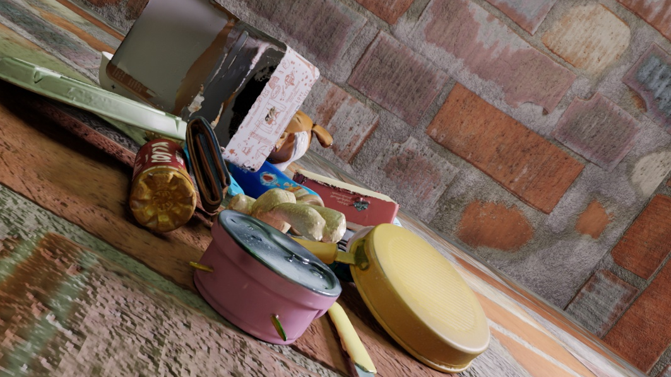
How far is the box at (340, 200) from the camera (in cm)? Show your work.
Edges: (292, 179), (397, 213)
Physical span ≈ 17.6 cm
Apparent span = √((397 - 292)² + (213 - 179)²) = 110 px
Focal length ≈ 580 px
Depth = focal length · physical span / apparent span = 580 · 17.6 / 110 = 92.8 cm
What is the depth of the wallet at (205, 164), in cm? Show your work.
Edges: (193, 118), (219, 207)
Physical span ≈ 9.9 cm
Apparent span = √((219 - 193)² + (207 - 118)²) = 93 px
Depth = focal length · physical span / apparent span = 580 · 9.9 / 93 = 61.7 cm
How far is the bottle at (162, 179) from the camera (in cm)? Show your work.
Edges: (162, 138), (162, 233)
Physical span ≈ 9.4 cm
Apparent span = 233 - 138 = 95 px
Depth = focal length · physical span / apparent span = 580 · 9.4 / 95 = 57.4 cm
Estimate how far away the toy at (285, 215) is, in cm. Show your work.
Edges: (234, 195), (342, 237)
Physical span ≈ 11.5 cm
Apparent span = √((342 - 234)² + (237 - 195)²) = 116 px
Depth = focal length · physical span / apparent span = 580 · 11.5 / 116 = 57.5 cm
